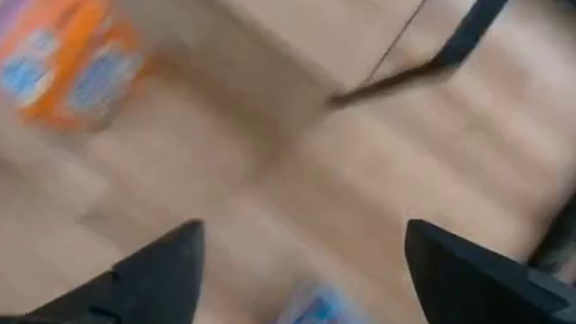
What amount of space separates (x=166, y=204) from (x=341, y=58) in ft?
0.594

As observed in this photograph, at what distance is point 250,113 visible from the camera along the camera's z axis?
329 millimetres

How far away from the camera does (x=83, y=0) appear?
0.194m

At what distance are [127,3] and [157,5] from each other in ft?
0.078

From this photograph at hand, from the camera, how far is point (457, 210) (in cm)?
35.9

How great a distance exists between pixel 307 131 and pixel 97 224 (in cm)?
19.0

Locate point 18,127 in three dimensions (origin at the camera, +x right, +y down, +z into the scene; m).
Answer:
(-0.213, -0.027, 0.302)

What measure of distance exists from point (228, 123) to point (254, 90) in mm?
35

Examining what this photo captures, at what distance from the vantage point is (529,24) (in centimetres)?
36.3

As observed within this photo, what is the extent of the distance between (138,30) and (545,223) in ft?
1.313

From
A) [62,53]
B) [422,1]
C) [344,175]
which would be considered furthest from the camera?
[344,175]

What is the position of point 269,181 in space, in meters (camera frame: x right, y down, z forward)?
(-0.016, 0.017, 0.333)

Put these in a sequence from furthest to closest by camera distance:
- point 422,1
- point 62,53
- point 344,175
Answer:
point 344,175 > point 422,1 > point 62,53

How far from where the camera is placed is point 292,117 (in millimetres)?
335

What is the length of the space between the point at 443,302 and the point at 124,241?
28.6 centimetres

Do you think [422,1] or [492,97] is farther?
[492,97]

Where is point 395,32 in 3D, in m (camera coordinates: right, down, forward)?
(0.080, -0.097, 0.299)

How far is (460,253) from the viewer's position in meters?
0.083

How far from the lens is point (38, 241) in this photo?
30.6 cm

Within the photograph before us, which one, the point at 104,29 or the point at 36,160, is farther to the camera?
the point at 36,160

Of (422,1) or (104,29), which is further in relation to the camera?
(422,1)

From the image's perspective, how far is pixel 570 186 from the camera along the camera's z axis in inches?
14.74

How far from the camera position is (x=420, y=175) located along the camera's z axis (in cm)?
35.3
